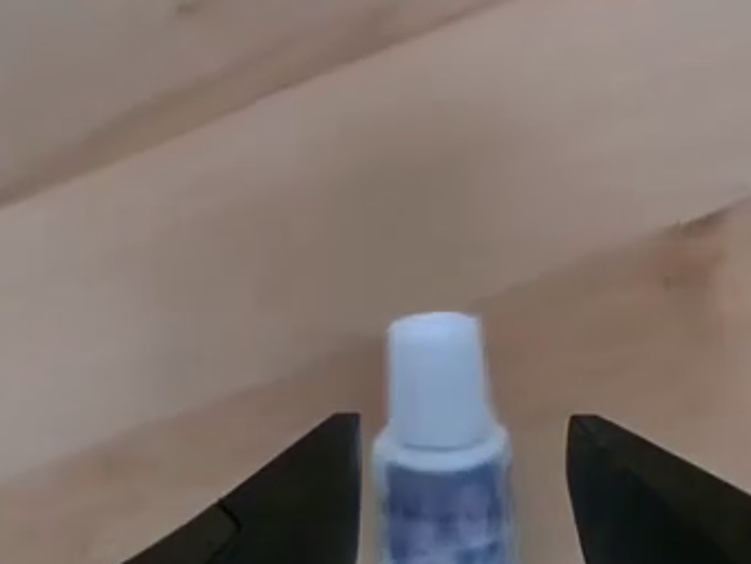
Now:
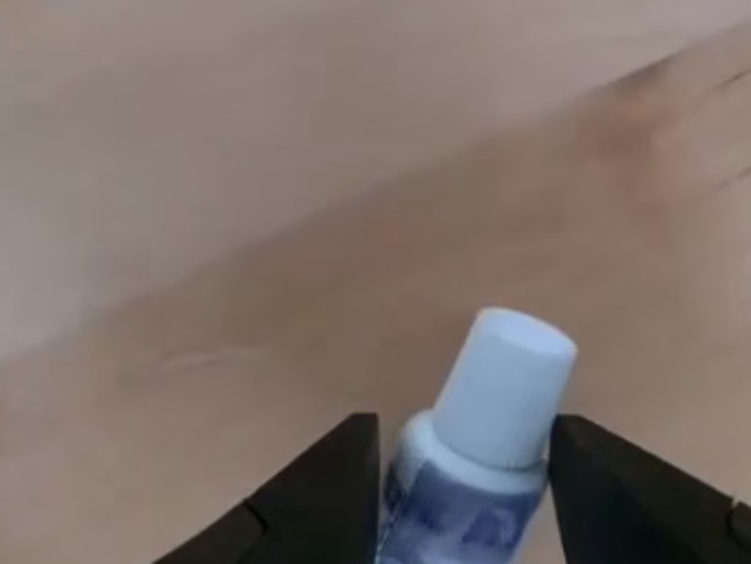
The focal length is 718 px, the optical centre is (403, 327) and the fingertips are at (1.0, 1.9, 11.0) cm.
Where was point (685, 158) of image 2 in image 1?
[741, 291]
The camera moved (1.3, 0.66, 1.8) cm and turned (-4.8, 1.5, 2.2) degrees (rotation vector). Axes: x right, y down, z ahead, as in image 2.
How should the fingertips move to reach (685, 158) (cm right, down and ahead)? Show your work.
In image 1: (741, 291)
Lens distortion: small
Without the rotation = (741, 291) rotated by (4.8, -1.5, -2.2) degrees = (718, 219)
Parallax in y = 219 - 158 = 61 px
Pixels from centre = 219 - 327 = -108 px
Depth = (focal length * move down - pixels from centre * move ahead) / parallax = (718 * 0.66 - (-108) * 1.8) / 61 = (473.88 - (-194.4)) / 61 = 668.28 / 61 = 11.0 cm
Right of the camera = (x - centre x) * depth / focal length = (685 - 403) * 11.0 / 718 = 4.3 cm
Down from the camera = (y - centre y) * depth / focal length = (158 - 327) * 11.0 / 718 = -2.6 cm
From the fingertips = (right, down, depth) - fingertips = (4.3, -2.6, 11.0) - (1.0, 1.9, 11.0) = (3.3, -4.5, 0.0) cm
Between the fingers? no
